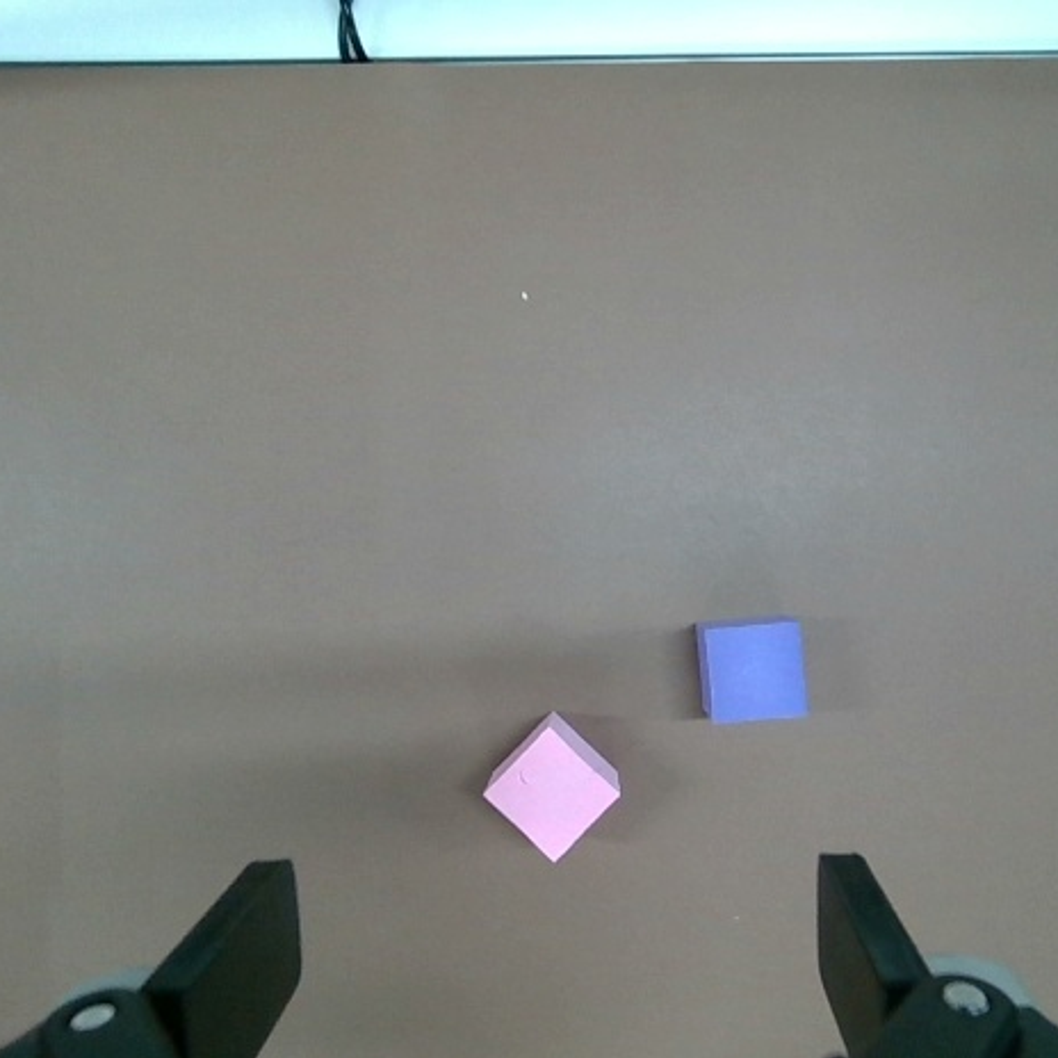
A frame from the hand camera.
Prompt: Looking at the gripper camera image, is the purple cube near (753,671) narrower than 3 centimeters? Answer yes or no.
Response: no

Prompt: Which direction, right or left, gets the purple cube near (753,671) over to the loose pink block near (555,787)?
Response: left

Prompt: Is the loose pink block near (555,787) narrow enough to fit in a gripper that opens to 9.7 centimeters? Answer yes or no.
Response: yes

